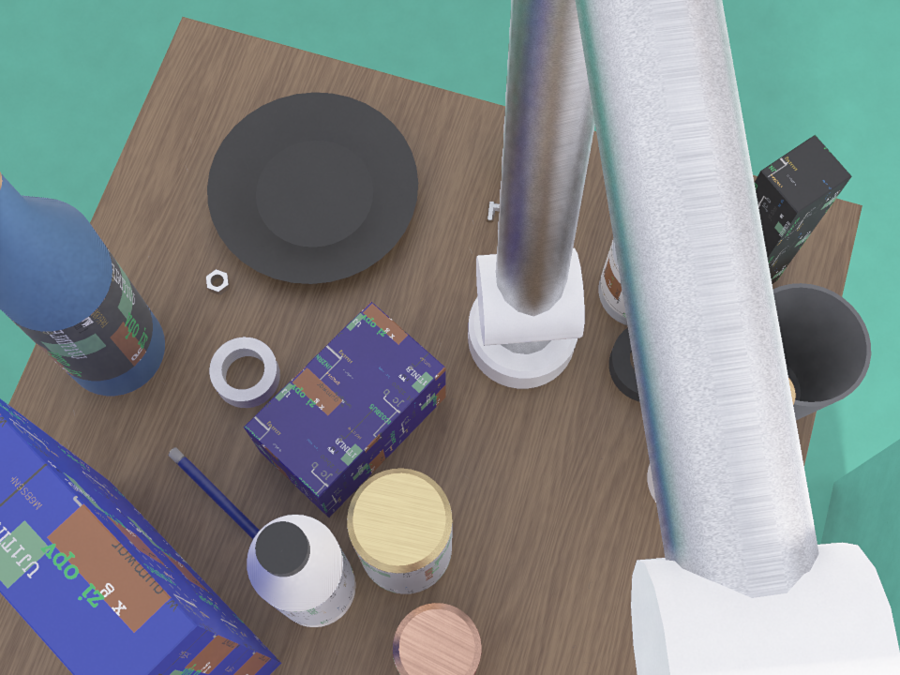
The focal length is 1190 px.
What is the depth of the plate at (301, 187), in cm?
92.9
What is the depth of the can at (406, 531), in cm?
73.9
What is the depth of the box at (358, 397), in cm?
81.5
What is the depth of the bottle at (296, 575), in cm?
70.4
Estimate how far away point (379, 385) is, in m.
0.816
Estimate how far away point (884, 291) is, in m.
1.782
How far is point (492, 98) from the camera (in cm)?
188.6
